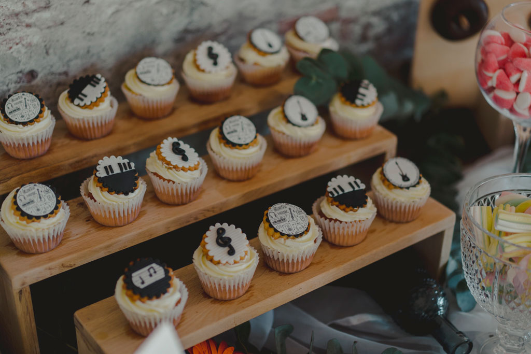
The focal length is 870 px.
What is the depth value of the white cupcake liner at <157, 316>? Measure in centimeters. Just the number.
85.3
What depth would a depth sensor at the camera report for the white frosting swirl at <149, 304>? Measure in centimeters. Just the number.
85.1
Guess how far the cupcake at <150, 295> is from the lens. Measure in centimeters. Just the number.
84.9
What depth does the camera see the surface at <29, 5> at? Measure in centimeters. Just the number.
105.1
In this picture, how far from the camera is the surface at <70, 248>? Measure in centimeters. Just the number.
93.5
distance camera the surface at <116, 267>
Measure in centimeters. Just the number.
105.3
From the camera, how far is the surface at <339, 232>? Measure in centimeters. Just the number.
97.3
